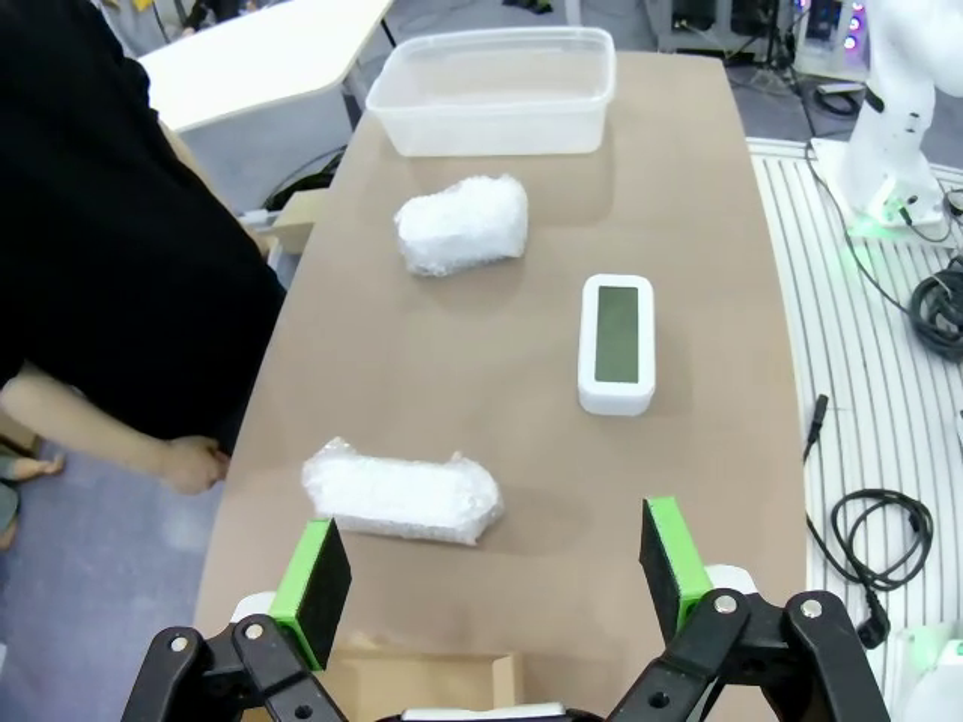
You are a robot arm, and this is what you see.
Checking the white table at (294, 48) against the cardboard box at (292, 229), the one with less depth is the white table.
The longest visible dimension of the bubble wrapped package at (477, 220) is six inches.
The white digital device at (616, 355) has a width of three inches.
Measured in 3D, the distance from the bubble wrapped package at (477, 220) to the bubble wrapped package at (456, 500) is twelve inches.
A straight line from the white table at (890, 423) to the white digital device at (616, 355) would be seventeen inches long.
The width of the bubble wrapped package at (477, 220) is four inches.
